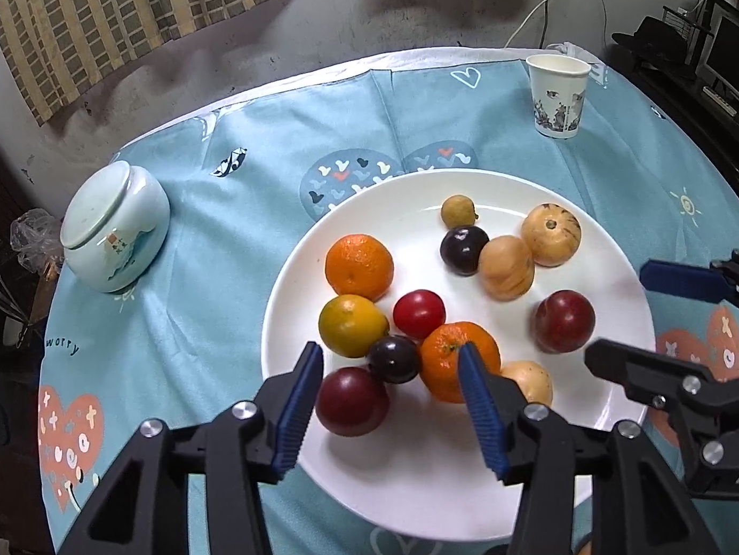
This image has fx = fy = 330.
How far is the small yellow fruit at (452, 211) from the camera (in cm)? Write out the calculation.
Actual span ≈ 2.5 cm
Edge pixels: (441, 213), (474, 208)
Span in the image = √((474 − 441)² + (213 − 208)²) = 33 px
Depth = focal length × actual span / span in the image = 330 × 2.5 / 33 = 25.0 cm
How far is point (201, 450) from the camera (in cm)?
6.5
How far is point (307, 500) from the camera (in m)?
0.15
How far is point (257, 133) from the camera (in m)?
0.35
